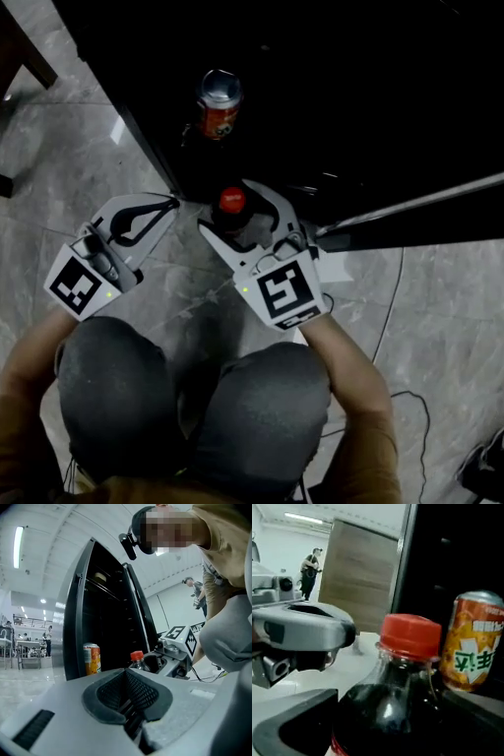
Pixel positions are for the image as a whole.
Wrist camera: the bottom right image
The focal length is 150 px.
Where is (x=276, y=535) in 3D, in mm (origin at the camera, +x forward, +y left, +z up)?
(4972, 4188, 3651)

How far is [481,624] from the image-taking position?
14.2cm

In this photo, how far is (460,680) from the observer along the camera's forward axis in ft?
0.53

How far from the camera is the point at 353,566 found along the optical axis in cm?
77.4

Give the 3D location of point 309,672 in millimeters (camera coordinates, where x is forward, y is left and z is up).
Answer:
(711, 329, -204)

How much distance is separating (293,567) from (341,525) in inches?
243.89

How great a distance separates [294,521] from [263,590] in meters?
7.01

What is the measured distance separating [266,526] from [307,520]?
189.1cm

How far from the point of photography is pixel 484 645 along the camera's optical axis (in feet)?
0.47

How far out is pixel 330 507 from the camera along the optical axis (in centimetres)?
390.7

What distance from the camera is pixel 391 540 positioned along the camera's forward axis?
807 mm

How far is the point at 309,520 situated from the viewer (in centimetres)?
466.8

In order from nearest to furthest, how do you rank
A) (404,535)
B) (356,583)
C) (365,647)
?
(404,535)
(356,583)
(365,647)

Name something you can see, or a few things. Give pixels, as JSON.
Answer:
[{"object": "bottle", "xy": [385, 729]}]

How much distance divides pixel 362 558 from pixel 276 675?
0.75 metres

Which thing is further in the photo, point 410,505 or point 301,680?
point 301,680

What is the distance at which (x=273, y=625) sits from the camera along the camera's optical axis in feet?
0.43

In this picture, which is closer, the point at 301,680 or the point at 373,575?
the point at 301,680
